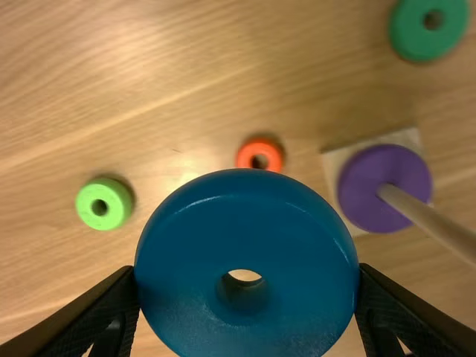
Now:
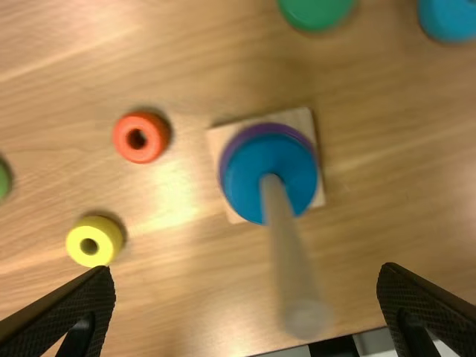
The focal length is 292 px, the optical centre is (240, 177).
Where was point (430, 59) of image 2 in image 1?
out of view
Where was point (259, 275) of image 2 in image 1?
hidden
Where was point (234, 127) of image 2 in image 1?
[348, 150]
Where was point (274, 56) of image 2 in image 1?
[382, 83]
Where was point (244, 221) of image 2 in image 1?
[352, 235]
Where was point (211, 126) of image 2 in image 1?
[324, 149]
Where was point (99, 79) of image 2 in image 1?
[220, 110]
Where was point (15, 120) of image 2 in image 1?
[142, 149]
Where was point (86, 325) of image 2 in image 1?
on the gripper
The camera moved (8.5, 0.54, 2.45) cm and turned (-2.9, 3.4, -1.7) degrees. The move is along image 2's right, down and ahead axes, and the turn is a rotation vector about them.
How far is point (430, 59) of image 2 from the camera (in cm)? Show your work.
In image 1: out of view, so can't triangulate
Depth: about 23.0 cm
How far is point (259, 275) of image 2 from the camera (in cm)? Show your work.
In image 1: hidden, so can't triangulate
Depth: about 29.0 cm
